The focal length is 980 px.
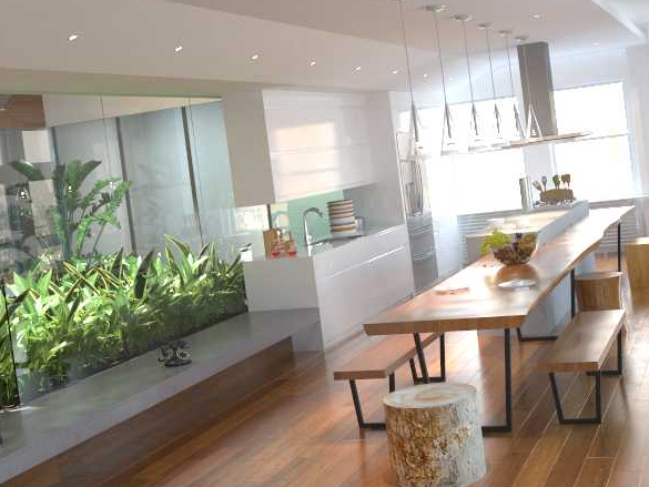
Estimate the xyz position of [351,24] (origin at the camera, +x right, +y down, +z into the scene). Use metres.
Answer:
(0.19, -1.54, 6.84)

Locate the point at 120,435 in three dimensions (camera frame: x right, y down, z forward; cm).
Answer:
(-126, 118, 624)

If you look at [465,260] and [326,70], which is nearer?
[326,70]

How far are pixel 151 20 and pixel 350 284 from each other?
429 centimetres

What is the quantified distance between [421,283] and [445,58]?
8.26 ft

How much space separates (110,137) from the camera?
702 centimetres

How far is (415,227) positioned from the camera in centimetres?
1091

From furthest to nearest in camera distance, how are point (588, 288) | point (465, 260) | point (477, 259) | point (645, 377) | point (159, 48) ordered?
point (465, 260)
point (477, 259)
point (588, 288)
point (645, 377)
point (159, 48)

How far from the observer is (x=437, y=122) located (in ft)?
39.8

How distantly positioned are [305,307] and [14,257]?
2.99 m

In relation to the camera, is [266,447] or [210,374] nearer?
[266,447]

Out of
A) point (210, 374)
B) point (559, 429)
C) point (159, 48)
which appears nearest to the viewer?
point (559, 429)

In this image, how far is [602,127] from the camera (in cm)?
1234

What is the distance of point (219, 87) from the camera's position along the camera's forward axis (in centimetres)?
764

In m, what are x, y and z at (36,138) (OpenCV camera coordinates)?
(-1.83, -0.67, 6.30)

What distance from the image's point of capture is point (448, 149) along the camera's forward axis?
6403 millimetres

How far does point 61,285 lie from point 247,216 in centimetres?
264

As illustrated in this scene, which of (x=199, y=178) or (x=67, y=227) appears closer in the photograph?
(x=67, y=227)

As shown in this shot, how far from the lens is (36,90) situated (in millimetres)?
6296

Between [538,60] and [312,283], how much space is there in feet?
11.3

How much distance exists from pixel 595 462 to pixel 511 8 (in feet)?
11.5

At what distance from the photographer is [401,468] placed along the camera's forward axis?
4758mm

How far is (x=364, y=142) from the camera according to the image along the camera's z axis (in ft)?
34.5
